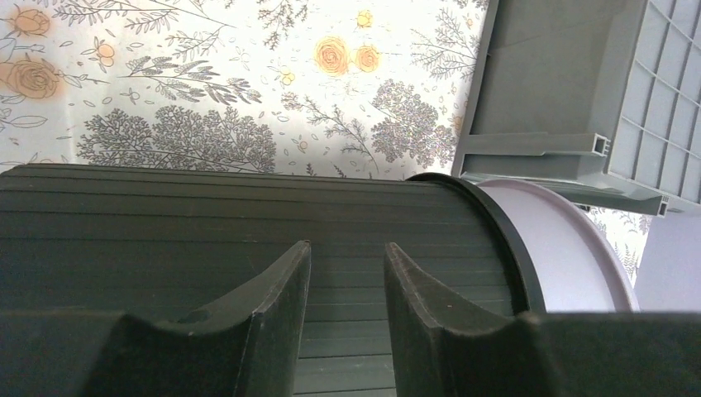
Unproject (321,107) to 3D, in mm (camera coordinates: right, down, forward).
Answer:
(-32, -96, 358)

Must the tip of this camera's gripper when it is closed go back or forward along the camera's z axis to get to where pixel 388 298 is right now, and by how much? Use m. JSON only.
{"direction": "back", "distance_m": 0.020}

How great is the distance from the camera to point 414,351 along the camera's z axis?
0.081 meters

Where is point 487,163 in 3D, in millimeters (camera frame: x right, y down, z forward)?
(160, -46, 420)

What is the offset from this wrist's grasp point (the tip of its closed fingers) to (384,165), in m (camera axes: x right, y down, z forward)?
(0.039, -0.061, 0.252)

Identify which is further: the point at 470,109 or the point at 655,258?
the point at 655,258

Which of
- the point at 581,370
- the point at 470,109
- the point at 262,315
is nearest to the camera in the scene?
the point at 581,370

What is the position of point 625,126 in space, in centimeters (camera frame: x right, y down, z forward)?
(25.4, -7.0, 32.7)

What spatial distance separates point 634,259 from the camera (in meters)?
0.687

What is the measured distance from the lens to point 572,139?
32.9 cm

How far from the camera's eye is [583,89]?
1.127ft

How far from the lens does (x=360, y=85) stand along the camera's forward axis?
37.5 centimetres

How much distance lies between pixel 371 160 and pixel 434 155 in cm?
8.8

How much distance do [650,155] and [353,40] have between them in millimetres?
321

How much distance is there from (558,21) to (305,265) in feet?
1.312

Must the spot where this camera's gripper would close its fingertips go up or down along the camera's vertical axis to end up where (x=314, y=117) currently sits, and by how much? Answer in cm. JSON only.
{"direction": "up", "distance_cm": 10.4}

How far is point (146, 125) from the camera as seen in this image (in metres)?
0.293

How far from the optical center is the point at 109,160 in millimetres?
285

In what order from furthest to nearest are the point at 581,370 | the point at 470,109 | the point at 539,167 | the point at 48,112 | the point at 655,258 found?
the point at 655,258 > the point at 470,109 > the point at 539,167 > the point at 48,112 > the point at 581,370

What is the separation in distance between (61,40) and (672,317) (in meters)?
0.361

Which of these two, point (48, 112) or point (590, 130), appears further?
point (590, 130)

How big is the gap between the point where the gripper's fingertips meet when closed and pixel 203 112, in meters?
0.229

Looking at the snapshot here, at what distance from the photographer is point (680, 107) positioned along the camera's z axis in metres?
0.362

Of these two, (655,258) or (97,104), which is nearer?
(97,104)

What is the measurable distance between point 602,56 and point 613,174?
0.112 m

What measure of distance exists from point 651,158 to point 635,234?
0.414 meters

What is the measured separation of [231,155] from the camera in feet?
1.070
